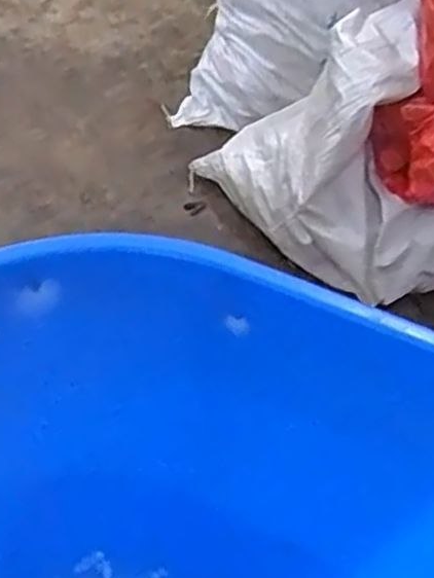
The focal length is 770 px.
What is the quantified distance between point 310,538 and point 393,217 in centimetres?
74.9

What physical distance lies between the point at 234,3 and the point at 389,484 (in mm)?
1023

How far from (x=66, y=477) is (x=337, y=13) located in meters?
0.93

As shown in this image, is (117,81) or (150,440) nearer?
(150,440)

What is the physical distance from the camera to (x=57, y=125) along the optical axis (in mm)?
1301

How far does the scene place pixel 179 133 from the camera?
4.405ft

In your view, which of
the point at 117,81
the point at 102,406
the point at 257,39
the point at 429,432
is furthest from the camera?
the point at 117,81

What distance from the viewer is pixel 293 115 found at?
3.632 feet

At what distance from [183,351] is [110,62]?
1.21m

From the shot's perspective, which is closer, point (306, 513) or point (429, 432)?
point (429, 432)

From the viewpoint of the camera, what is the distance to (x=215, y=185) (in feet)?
4.00

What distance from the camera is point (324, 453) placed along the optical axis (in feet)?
1.16

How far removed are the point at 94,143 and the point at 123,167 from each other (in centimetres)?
7.4

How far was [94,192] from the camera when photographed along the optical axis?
1.24 meters

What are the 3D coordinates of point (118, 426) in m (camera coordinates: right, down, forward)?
(-0.045, 0.062, 0.363)

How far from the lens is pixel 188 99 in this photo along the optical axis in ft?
4.39

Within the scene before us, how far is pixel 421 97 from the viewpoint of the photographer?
1.00 metres

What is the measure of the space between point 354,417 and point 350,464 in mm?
25

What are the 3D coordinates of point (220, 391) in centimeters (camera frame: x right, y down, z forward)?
(0.2, 4.6, 35.8)

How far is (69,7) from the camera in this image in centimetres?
152.3

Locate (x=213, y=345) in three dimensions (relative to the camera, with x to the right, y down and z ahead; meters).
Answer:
(-0.002, 0.024, 0.344)

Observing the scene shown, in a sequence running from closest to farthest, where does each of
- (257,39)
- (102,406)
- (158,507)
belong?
(102,406), (158,507), (257,39)

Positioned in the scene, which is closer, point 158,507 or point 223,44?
point 158,507
